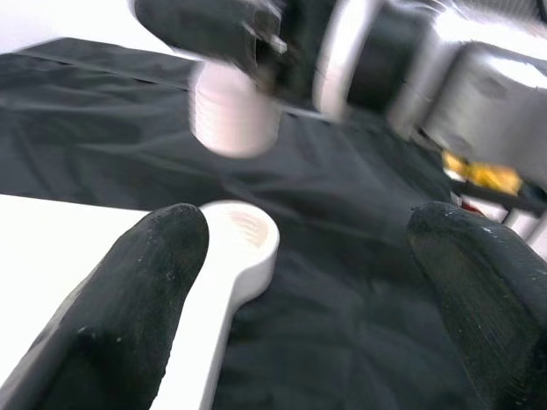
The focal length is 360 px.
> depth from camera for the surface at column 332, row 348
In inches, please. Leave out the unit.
9
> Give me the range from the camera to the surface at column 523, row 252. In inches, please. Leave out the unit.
3
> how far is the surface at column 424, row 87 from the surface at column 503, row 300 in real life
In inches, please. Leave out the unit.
3
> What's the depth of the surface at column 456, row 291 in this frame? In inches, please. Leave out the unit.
3
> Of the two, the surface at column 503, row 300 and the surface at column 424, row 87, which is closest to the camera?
surface at column 503, row 300
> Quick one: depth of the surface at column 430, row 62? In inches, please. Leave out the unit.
5
